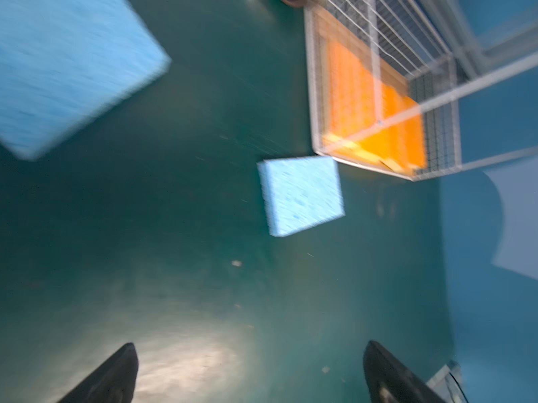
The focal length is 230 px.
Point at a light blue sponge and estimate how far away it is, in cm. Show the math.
Location: (300, 182)
Edges: (296, 158), (308, 227)
Span in the image = sqrt((308 - 296)**2 + (227 - 158)**2) = 70 px
True span ~ 7.5 cm
Distance = focal length * true span / span in the image = 230 * 7.5 / 70 = 24.6 cm
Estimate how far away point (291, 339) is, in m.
0.255
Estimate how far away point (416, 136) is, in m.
0.404
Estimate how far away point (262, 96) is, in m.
0.249
